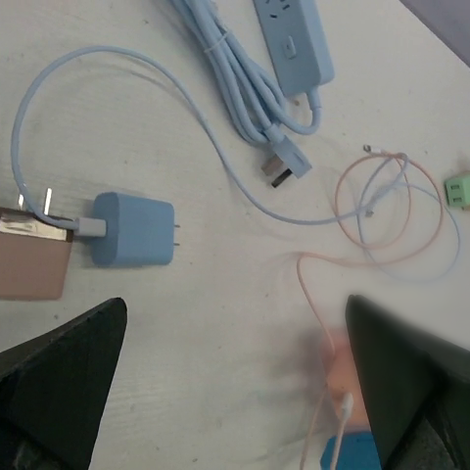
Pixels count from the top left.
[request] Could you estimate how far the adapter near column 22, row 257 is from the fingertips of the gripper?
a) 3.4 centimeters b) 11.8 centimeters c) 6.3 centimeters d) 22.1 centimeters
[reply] b
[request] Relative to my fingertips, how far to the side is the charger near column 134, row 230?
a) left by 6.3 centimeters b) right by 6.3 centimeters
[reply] a
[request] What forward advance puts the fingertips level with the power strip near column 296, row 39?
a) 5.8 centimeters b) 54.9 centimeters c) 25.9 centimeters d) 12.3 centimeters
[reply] c
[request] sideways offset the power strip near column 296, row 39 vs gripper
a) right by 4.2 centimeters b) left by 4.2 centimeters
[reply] a
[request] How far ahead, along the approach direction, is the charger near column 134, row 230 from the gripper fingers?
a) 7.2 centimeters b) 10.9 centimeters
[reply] a
